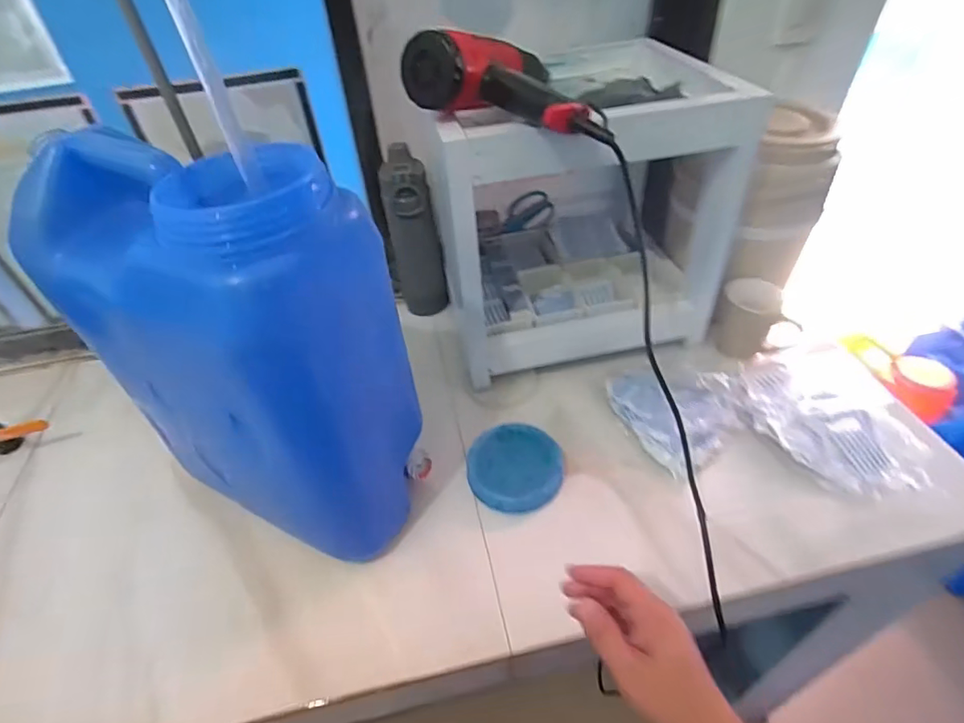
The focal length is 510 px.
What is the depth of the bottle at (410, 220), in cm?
81.5
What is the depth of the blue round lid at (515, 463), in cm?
64.2
